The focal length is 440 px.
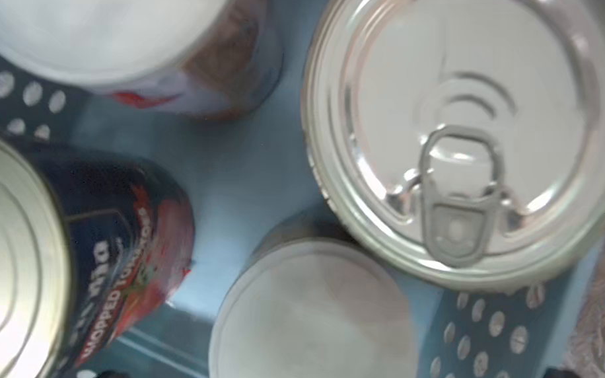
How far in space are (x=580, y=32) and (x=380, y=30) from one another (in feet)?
0.157

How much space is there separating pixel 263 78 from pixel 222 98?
2.7 centimetres

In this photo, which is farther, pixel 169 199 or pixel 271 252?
pixel 169 199

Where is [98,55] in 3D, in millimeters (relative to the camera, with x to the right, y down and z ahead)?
(-45, -28, 100)

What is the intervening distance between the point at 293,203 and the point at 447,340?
0.090 meters

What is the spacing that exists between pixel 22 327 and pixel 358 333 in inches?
3.46

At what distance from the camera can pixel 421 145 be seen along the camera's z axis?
0.331 ft

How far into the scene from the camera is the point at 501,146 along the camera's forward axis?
10.0 cm

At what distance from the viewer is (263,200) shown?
220 mm

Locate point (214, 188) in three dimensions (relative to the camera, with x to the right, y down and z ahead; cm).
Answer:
(-4.2, -0.2, 22.1)

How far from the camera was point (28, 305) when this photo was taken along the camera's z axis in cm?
11.5

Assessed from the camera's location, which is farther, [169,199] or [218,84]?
[169,199]

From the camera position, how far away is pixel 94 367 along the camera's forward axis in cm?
20.8

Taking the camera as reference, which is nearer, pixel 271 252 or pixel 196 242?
pixel 271 252

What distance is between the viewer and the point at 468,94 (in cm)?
10.0

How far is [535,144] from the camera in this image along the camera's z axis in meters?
0.099

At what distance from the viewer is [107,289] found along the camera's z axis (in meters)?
0.139

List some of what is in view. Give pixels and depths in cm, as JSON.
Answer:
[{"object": "basket", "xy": [479, 369], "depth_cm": 16.1}]
